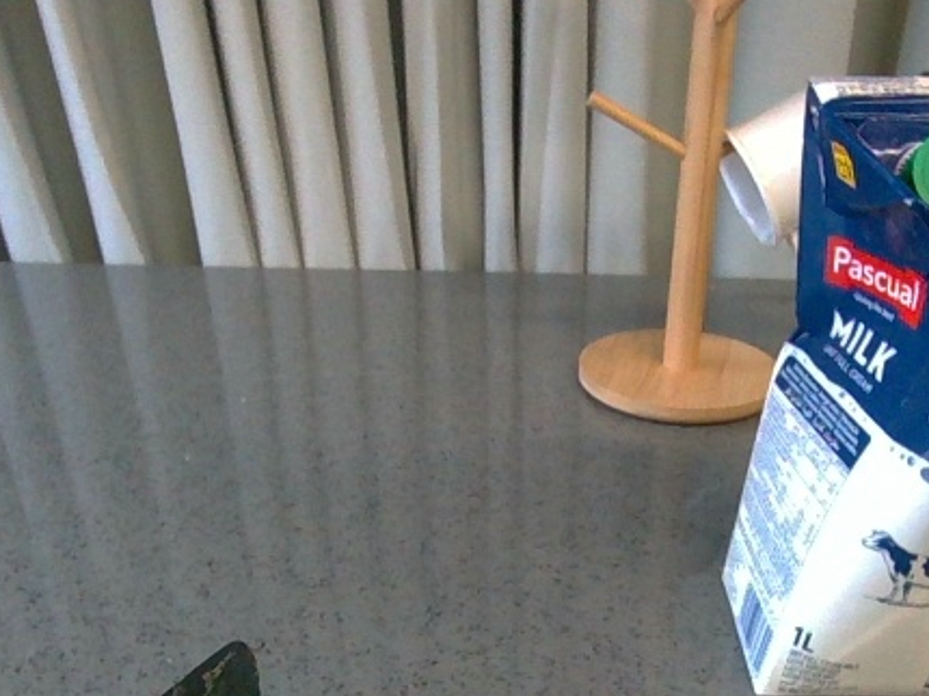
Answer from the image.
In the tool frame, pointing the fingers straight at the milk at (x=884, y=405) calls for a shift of 9.7 cm right and 4.0 cm down.
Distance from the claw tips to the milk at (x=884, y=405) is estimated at 18.4 cm.
